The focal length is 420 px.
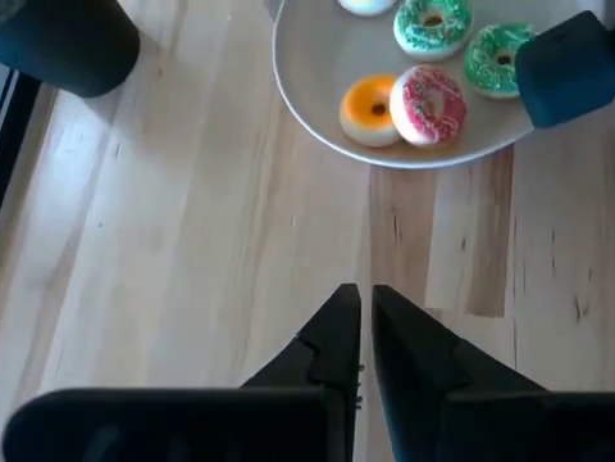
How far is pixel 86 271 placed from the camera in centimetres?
32.2

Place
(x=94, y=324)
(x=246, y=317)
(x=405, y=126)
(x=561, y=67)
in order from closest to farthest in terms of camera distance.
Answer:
(x=561, y=67) → (x=405, y=126) → (x=246, y=317) → (x=94, y=324)

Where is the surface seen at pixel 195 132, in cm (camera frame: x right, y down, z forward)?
(-8.5, -7.5, 32.4)

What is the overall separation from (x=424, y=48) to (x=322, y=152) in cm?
9.2

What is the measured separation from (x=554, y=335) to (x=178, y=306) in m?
0.23

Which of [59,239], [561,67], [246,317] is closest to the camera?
[561,67]

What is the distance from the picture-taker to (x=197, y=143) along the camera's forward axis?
1.052 feet

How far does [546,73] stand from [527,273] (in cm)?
10.8

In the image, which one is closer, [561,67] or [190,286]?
[561,67]

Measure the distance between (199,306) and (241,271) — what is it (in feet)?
0.12

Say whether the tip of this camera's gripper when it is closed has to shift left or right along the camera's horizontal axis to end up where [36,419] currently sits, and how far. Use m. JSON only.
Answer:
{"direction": "left", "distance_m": 0.040}

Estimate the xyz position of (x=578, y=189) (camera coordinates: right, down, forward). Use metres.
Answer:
(0.155, -0.024, 0.227)

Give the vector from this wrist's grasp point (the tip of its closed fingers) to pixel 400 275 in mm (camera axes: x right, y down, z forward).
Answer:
(39, 6, 138)

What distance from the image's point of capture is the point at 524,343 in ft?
0.71

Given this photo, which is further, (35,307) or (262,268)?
(35,307)

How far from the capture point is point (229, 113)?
318 mm

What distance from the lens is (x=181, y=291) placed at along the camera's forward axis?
29.1 centimetres

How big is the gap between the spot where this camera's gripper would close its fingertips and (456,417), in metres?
0.05

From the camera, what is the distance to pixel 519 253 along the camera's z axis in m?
0.23

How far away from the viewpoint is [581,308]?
212mm

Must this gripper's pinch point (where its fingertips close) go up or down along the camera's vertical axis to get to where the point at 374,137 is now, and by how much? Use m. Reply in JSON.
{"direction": "up", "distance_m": 0.075}

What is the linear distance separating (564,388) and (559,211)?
9.6cm

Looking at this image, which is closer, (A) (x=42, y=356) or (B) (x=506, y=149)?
(B) (x=506, y=149)

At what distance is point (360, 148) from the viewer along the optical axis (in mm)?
243

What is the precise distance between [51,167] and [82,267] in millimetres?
100

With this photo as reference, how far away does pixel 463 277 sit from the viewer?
0.23 meters

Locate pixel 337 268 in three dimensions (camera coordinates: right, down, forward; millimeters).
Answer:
(19, 24, 260)
